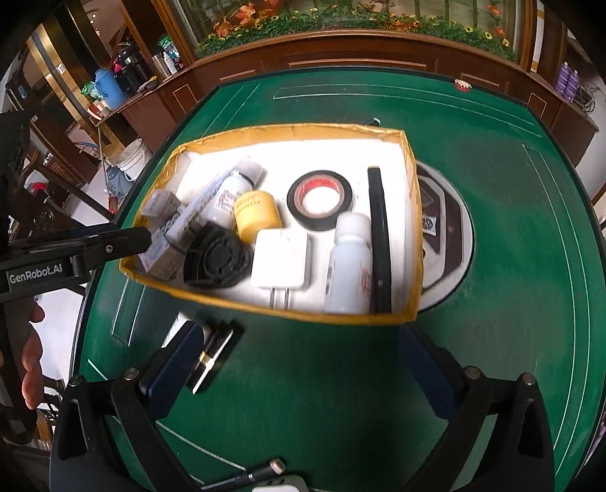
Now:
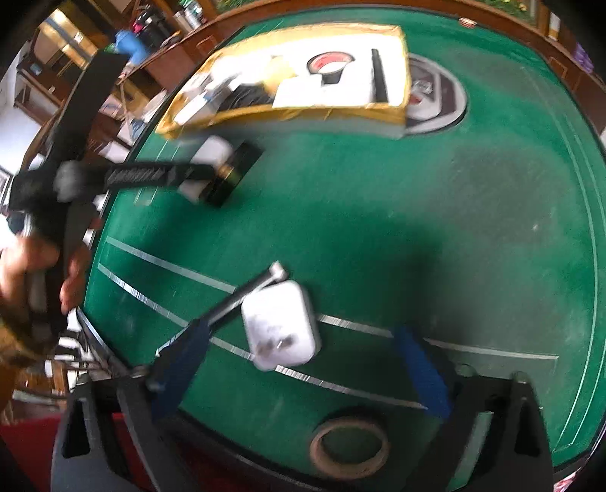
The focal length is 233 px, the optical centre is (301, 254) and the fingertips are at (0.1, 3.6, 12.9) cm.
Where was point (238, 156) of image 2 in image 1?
[216, 342]
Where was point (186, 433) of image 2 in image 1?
out of view
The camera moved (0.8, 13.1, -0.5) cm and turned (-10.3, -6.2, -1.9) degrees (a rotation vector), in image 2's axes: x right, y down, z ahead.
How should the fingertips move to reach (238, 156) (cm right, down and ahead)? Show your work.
In image 1: (216, 342)
Lens distortion: too large to triangulate
Depth ≈ 19.9 cm
Right of the camera ≈ -5.9 cm
Down from the camera ≈ -9.2 cm
From the fingertips = (right, down, depth) - fingertips = (-5.9, -9.2, 19.9) - (0.1, 3.6, 12.9) = (-6.0, -12.8, 7.0) cm
Between the fingers? no
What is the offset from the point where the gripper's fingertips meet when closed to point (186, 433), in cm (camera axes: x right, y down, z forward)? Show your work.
In image 1: out of view, so can't triangulate
Depth ≈ 14.6 cm
Right of the camera ≈ -10.6 cm
Down from the camera ≈ 16.4 cm
From the fingertips = (right, down, depth) - fingertips = (-10.6, 16.4, 14.6) - (0.1, 3.6, 12.9) = (-10.7, 12.8, 1.7) cm
Between the fingers? no
